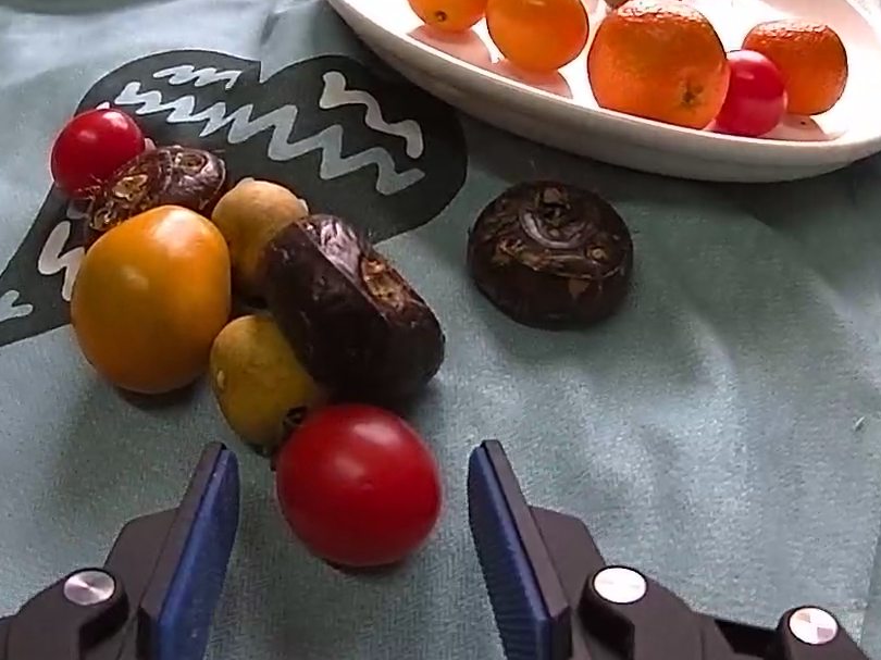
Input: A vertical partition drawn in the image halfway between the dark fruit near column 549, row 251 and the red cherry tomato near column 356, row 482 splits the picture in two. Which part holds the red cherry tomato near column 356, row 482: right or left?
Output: Left
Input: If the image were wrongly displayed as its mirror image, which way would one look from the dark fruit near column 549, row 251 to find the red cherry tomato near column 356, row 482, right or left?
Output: Right
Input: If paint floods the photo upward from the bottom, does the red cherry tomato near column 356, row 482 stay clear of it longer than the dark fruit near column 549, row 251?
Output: No
